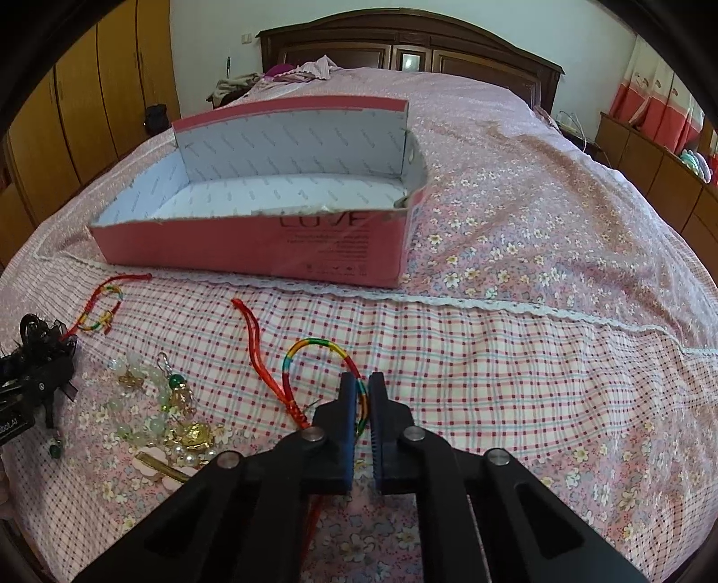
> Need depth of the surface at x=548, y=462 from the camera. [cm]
Around 8.8 centimetres
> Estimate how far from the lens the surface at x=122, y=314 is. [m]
Around 0.143 metres
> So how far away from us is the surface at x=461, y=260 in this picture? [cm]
Around 17.4 centimetres
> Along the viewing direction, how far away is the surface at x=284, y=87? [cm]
Around 95.8 centimetres
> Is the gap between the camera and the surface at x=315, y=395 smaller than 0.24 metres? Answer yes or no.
Yes
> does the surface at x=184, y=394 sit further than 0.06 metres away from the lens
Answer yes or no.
Yes
